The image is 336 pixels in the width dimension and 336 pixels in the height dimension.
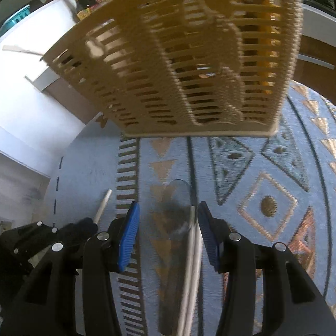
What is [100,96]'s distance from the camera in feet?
0.416

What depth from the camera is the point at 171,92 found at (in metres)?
0.110

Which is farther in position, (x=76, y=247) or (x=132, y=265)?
(x=132, y=265)

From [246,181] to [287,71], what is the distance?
0.098 metres

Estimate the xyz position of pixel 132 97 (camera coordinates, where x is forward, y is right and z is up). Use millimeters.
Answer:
(124, -30, 60)

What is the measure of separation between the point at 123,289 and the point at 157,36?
0.722 feet

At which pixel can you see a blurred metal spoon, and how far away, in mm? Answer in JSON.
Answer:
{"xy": [172, 206], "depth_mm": 147}

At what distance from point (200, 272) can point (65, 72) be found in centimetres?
20.8

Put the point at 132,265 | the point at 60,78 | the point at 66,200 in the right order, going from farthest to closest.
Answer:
the point at 60,78, the point at 66,200, the point at 132,265

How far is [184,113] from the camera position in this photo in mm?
133

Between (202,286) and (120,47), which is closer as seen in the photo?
(120,47)

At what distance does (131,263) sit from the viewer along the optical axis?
140mm

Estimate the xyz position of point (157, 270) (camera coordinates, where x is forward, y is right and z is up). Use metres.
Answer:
(0.129, -0.010, -0.098)

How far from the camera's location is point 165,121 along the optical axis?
0.154 m

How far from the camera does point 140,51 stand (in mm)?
76

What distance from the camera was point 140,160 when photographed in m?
0.179

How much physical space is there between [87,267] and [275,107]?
15.8 centimetres

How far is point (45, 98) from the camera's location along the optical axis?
389 mm
